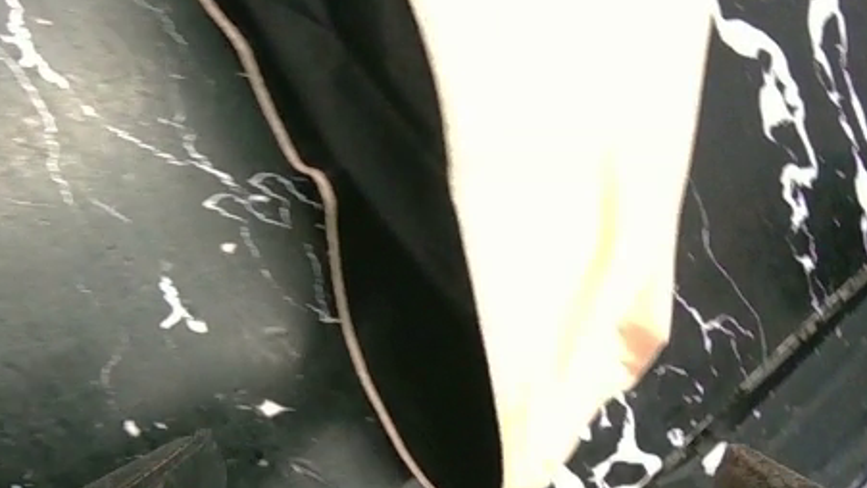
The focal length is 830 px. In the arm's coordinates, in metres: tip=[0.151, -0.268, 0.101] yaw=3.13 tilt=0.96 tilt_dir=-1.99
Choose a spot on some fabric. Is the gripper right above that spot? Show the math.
Fabric: pixel (508, 164)
Spot straight below the gripper: (304, 418)
Gap right in the picture ≈ 0.021 m
Gap up in the picture ≈ 0.058 m
Picture right, in the arm's axes = (cos(yaw), sin(yaw)) = (cos(3.13), sin(3.13)) = (-1.000, 0.012)
Picture up, in the arm's axes = (-sin(yaw), cos(yaw)) = (-0.012, -1.000)
Move = gap right × picture right + gap up × picture up = 0.021 × (-1.000, 0.012) + 0.058 × (-0.012, -1.000) = (-0.022, -0.058) m
New position = tip + move = (0.151, -0.268) + (-0.022, -0.058) = (0.129, -0.326) m
Length of the move = √((-0.022)² + (-0.058)²) = 0.062 m
Lined up (within 0.02 m)? 0.062 ≥ 0.02, so no
